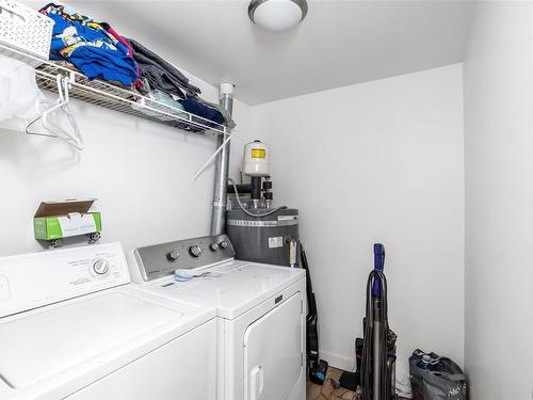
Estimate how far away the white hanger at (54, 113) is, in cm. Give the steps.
Edge pixels: (58, 74), (78, 152)
Real size ≈ 35.9 cm
Size in the image = √((78 − 58)² + (152 − 74)²) = 81 px
Focal length ≈ 280 px
Distance from the camera = focal length × real size ÷ size in the image = 280 × 35.9 ÷ 81 = 124.1 cm
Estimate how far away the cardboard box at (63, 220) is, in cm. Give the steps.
Edge pixels: (33, 221), (101, 218)
Real size ≈ 30.8 cm
Size in the image = √((101 − 33)² + (221 − 218)²) = 68 px
Distance from the camera = focal length × real size ÷ size in the image = 280 × 30.8 ÷ 68 = 126.8 cm
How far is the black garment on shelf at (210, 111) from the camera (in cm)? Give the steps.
Edge pixels: (182, 98), (234, 127)
Real size ≈ 38.4 cm
Size in the image = √((234 − 182)² + (127 − 98)²) = 60 px
Distance from the camera = focal length × real size ÷ size in the image = 280 × 38.4 ÷ 60 = 179.2 cm
